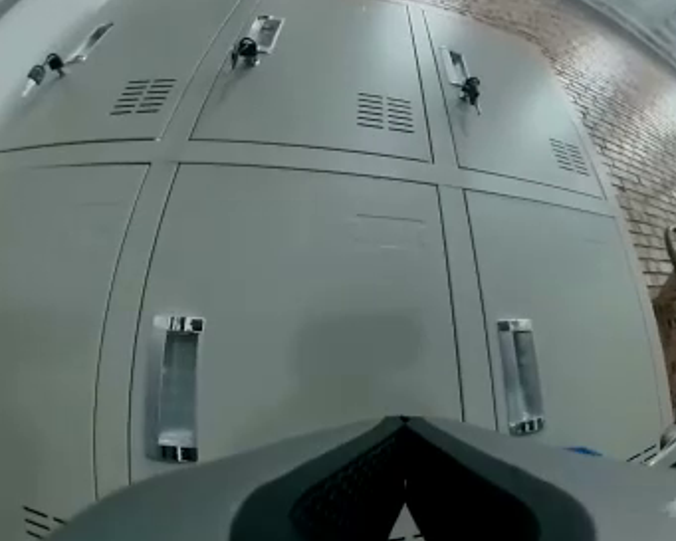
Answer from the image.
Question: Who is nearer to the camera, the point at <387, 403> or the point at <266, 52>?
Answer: point at <387, 403>

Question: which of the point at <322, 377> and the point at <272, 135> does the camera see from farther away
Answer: point at <272, 135>

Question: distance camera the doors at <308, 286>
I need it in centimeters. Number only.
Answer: 25

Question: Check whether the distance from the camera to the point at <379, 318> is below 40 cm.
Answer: Yes.

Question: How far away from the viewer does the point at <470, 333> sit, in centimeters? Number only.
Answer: 24

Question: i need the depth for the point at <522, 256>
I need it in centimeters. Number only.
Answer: 28

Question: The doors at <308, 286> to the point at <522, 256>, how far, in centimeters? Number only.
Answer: 22

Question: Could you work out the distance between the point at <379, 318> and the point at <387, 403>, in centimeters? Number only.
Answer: 7

